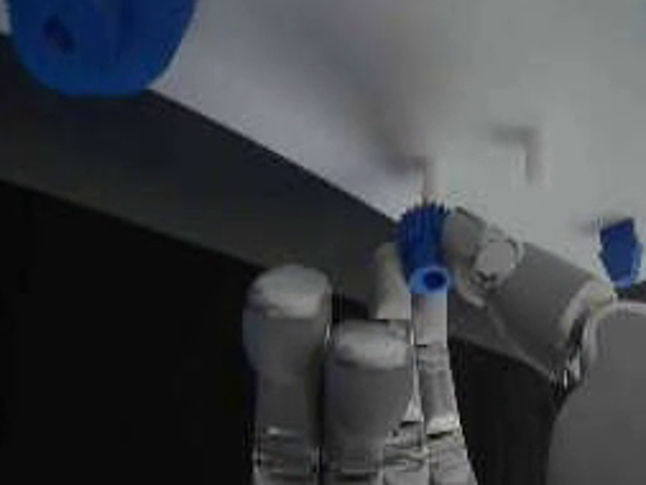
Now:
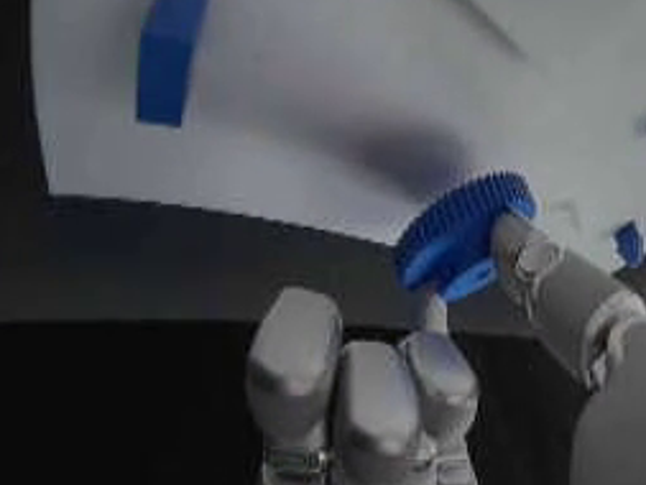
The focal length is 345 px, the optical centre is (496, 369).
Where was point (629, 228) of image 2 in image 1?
[625, 227]
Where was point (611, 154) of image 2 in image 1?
[615, 50]
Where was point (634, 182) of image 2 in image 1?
out of view
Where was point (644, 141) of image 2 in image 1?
out of view
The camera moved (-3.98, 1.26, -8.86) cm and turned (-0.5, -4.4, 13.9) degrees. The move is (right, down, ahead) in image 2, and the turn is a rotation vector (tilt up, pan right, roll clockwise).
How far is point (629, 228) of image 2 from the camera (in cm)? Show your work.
In image 1: (625, 227)
Lens distortion: too large to triangulate
Depth ≈ 23.9 cm
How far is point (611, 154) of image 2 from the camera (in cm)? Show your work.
In image 1: (615, 50)
Lens distortion: too large to triangulate
Depth ≈ 16.3 cm
